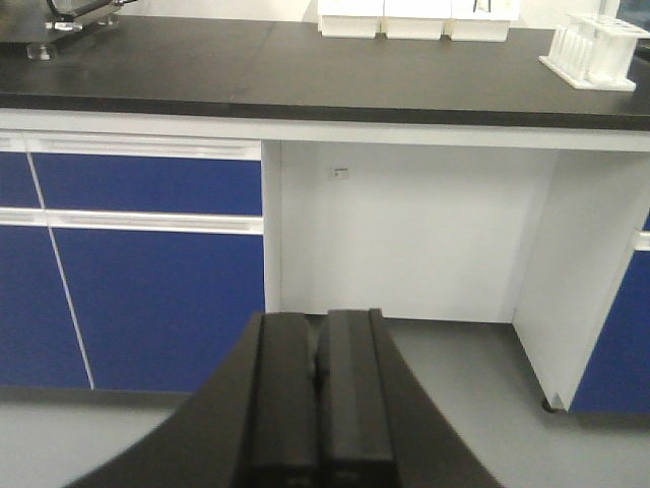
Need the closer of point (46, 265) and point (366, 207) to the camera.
point (46, 265)

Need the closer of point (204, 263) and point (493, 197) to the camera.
point (204, 263)

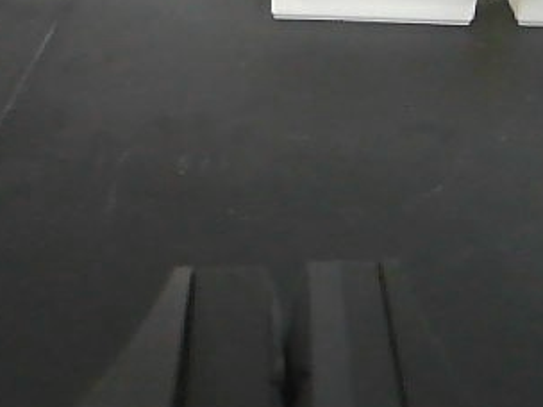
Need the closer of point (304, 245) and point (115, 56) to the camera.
point (304, 245)

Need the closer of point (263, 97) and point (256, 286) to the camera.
point (256, 286)

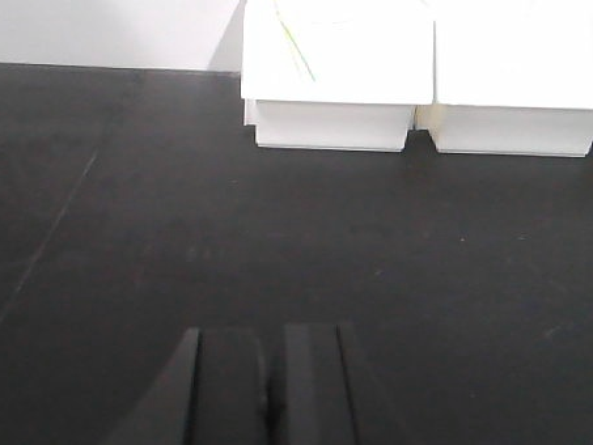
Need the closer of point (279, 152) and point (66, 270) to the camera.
point (66, 270)

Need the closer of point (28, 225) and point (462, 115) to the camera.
point (28, 225)

